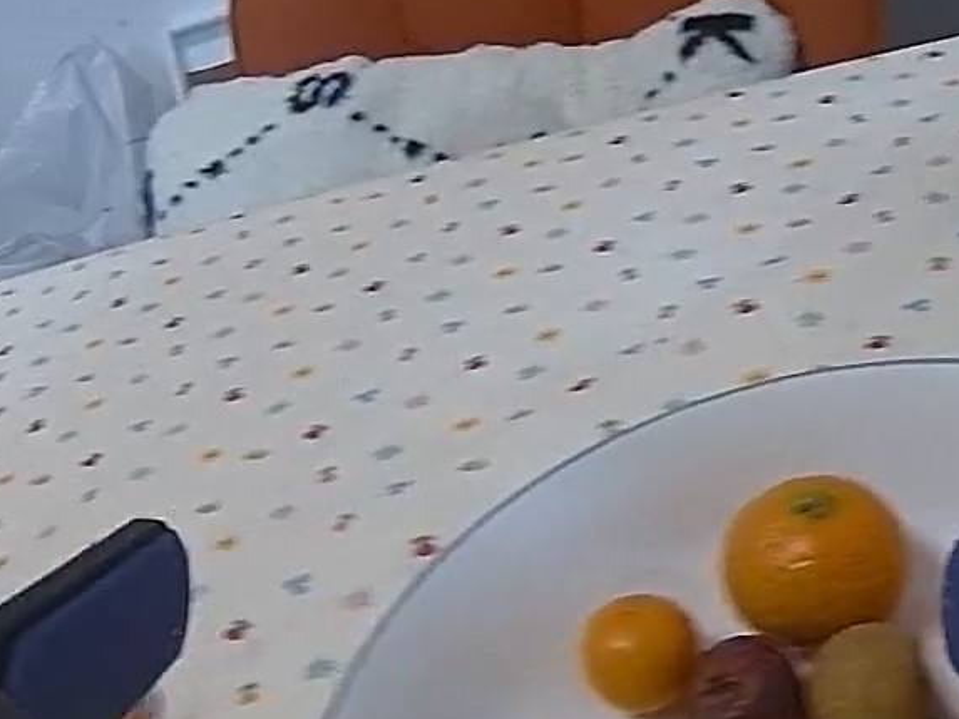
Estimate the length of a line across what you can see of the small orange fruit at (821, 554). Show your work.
Real size ~ 3.8 cm
Edge pixels: (726, 589), (900, 527)
Size in the image = sqrt((900 - 726)**2 + (589 - 527)**2) = 185 px
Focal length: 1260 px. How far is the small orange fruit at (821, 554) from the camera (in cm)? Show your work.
Depth = focal length * real size / size in the image = 1260 * 3.8 / 185 = 25.9 cm
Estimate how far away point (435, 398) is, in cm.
39.2
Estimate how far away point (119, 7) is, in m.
1.75
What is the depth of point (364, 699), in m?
0.24
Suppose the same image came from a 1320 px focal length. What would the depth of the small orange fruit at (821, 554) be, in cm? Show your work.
Depth = focal length * real size / size in the image = 1320 * 3.8 / 185 = 27.1 cm
